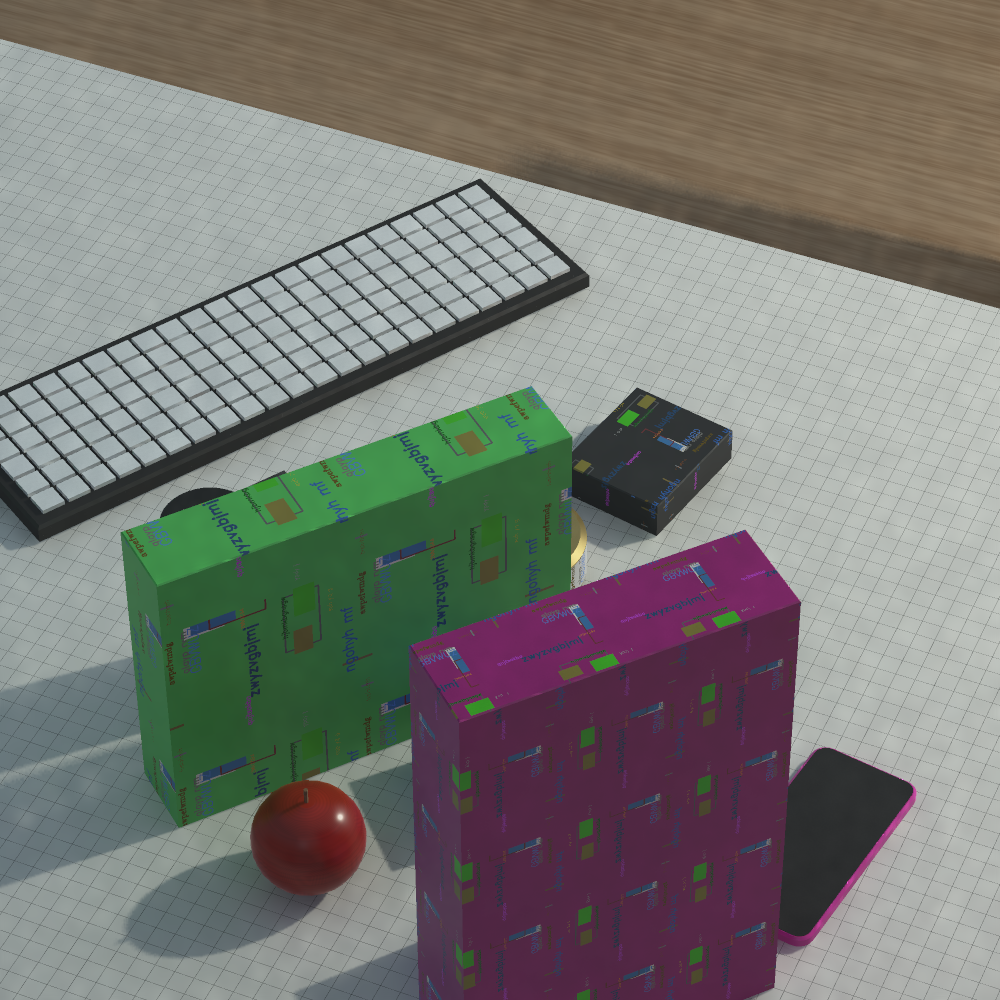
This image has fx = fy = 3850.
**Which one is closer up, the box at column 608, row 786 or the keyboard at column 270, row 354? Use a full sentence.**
Of the box at column 608, row 786 and the keyboard at column 270, row 354, nearest the camera position is the box.

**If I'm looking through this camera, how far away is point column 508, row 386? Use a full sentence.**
From the viewpoint of this photo, point column 508, row 386 is 2.57 meters away.

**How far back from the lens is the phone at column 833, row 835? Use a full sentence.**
The camera sees the phone at column 833, row 835 at a depth of 2.26 meters.

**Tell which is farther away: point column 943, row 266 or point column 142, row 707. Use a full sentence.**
Between point column 943, row 266 and point column 142, row 707, the more distant from the lens is point column 943, row 266.

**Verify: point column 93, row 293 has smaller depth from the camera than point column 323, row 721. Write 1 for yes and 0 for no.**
0

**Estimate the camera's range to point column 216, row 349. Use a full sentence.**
The range from the camera to point column 216, row 349 is 2.57 meters.

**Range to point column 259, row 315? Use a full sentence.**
Seen from the camera, point column 259, row 315 lies at a depth of 2.59 meters.

